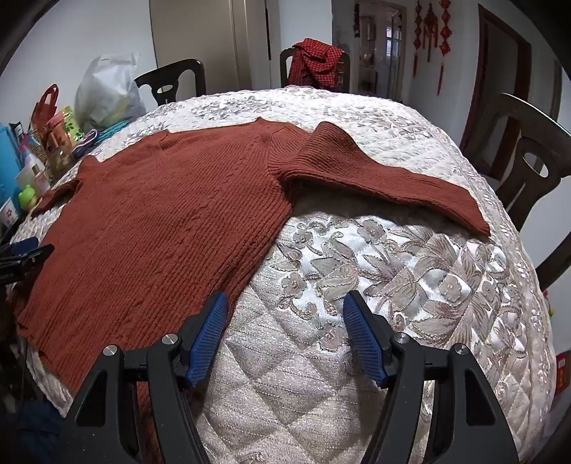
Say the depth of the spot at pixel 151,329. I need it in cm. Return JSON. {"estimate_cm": 10.7}
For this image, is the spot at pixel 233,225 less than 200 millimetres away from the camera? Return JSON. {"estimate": true}
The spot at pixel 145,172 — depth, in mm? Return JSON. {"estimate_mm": 236}
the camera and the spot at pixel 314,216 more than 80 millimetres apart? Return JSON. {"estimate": true}
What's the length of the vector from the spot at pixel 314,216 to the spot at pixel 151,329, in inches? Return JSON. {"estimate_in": 5.6}
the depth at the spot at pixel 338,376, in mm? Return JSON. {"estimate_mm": 95}
